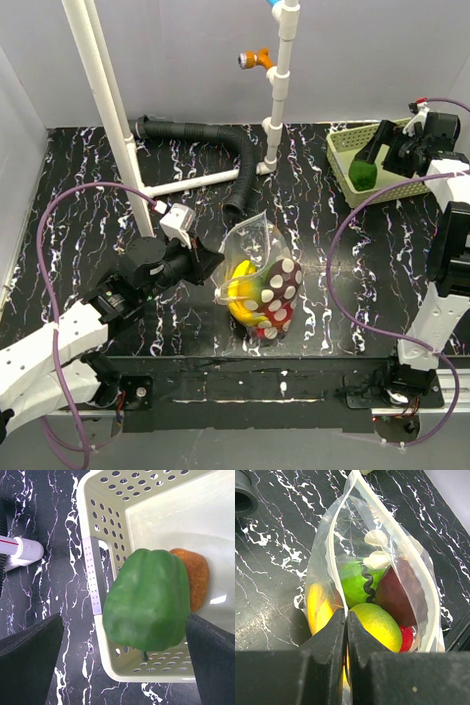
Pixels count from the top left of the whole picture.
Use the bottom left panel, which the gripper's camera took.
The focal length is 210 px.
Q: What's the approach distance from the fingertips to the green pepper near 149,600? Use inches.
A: ~0.8 in
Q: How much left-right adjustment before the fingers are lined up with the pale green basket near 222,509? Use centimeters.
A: right 10.7 cm
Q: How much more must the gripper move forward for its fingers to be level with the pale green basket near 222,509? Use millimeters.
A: ~131 mm
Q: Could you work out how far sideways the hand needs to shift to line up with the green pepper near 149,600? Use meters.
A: right 0.020 m
